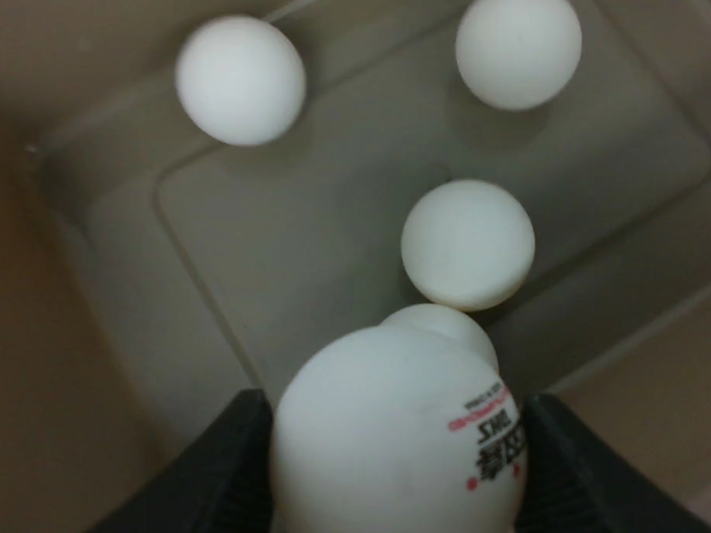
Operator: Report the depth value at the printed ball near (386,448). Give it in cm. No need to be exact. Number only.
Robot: 10
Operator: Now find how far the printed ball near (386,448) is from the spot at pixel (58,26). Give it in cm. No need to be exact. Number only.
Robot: 17
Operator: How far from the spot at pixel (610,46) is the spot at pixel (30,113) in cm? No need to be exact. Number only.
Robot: 19
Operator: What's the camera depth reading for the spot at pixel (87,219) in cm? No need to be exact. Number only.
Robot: 23
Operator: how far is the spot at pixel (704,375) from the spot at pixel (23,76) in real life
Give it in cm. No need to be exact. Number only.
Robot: 21
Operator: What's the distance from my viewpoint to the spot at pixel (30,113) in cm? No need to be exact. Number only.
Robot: 23
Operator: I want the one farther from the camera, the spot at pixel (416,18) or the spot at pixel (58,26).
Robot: spot at pixel (416,18)
